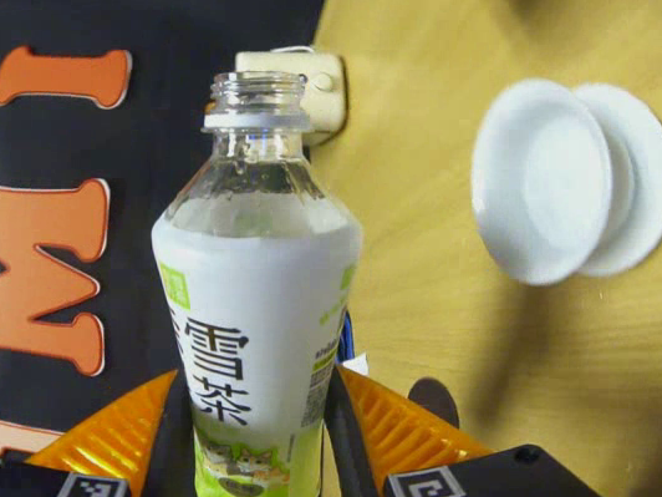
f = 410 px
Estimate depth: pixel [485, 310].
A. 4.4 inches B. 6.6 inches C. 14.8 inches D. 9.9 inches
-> D
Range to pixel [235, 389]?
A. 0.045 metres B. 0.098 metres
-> B
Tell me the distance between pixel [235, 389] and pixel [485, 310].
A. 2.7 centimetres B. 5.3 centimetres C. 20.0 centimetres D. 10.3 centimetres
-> C
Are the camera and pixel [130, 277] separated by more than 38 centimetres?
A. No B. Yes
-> B
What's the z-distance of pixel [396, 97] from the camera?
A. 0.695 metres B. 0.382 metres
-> B
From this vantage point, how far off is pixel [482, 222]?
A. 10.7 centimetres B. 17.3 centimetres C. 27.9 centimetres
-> B
